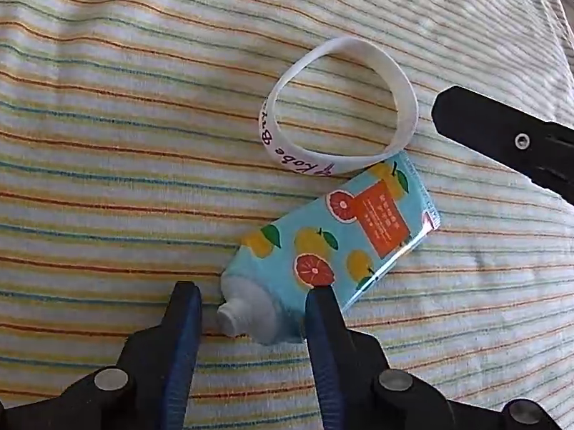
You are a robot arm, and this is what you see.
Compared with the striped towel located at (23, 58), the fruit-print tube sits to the right in the photo.
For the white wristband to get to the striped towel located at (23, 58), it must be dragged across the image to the left.
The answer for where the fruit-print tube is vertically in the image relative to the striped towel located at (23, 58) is down.
